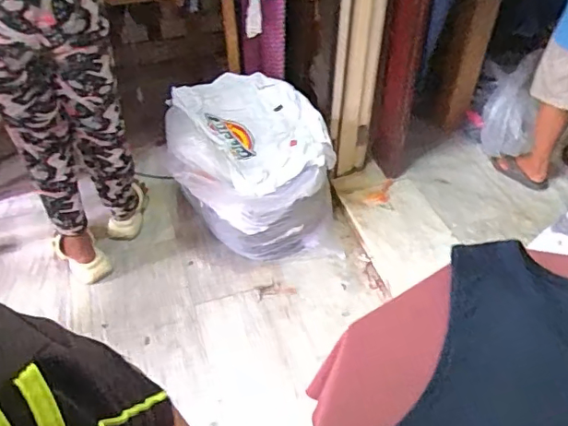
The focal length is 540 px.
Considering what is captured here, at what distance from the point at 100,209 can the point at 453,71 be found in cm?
134.7

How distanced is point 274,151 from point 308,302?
478 mm

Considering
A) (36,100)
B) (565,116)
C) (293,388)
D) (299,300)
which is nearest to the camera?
(36,100)

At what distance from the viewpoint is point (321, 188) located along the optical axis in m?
1.709

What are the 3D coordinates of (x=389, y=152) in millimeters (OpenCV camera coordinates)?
(395, -226, 2007)

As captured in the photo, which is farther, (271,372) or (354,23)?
(354,23)

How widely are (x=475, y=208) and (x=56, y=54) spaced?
4.904ft

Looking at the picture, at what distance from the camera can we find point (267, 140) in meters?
1.718

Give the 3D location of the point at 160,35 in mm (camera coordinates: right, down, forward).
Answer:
(-566, -817, 2494)

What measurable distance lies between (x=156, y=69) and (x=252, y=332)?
5.267 feet

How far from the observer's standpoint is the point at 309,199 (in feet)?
5.452

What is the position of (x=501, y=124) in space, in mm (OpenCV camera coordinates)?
(817, -331, 2009)

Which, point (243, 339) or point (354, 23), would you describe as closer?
point (243, 339)

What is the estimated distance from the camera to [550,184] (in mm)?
2001

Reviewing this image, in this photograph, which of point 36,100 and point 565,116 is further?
point 565,116

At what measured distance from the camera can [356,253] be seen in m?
1.805

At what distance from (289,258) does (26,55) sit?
3.183 ft

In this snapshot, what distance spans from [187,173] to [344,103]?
0.612 meters

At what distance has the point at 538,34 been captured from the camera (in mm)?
1990

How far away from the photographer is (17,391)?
0.178m

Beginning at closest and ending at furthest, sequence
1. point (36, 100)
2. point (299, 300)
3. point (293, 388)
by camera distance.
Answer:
point (36, 100) → point (293, 388) → point (299, 300)

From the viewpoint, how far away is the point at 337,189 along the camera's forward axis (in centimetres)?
199.1

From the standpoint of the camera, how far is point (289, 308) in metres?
1.632
